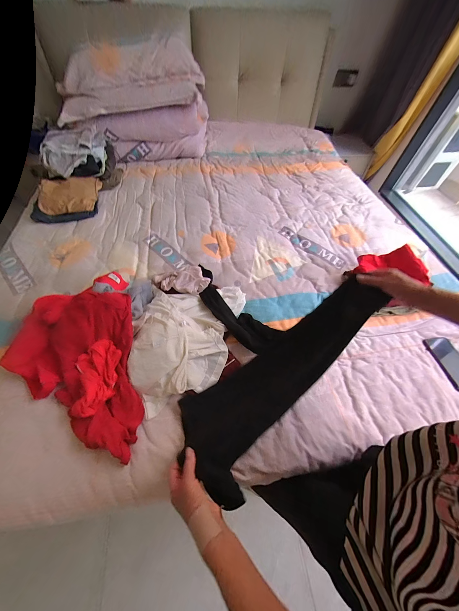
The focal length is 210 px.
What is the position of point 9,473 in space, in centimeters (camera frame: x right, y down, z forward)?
(-45.5, 34.8, 44.3)

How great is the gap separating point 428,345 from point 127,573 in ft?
4.584

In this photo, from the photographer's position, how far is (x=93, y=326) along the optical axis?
59.7 cm

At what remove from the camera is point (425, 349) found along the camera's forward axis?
0.673 meters

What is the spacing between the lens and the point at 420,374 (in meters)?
0.619

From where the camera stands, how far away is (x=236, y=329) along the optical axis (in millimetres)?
635

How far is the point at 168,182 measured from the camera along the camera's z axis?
3.933 feet

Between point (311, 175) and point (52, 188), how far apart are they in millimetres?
1339

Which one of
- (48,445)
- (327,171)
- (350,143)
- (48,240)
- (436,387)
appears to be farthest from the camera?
(350,143)

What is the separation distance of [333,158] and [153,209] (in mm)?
1183

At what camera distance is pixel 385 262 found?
74.8 cm

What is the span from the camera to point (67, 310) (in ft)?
1.883

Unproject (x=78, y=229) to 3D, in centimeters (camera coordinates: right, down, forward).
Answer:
(-65.7, -33.2, 93.2)

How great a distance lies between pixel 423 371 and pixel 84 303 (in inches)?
38.59

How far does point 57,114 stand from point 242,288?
4.389ft

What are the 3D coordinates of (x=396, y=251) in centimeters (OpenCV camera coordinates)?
(57.8, -18.6, 74.4)

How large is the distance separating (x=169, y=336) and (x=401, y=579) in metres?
0.532

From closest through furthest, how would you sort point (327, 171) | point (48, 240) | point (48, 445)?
point (48, 445) < point (48, 240) < point (327, 171)

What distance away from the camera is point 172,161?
1.336 meters

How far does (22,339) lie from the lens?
56.4 cm

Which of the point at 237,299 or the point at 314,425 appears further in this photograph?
the point at 237,299

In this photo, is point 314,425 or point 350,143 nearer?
point 314,425

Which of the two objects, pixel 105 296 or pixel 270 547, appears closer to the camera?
pixel 105 296
